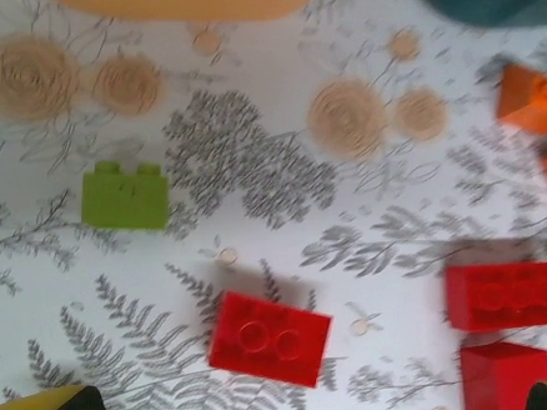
### After a 90-degree counterclockwise rotation of the image, is the red lego seen at (264, 339) positioned below or above the orange lego seen at (541, 103)?
below

### In a horizontally mirrored copy of this shot, the red lego seen at (264, 339) sits on which side of the orange lego seen at (541, 103), right or left?
right

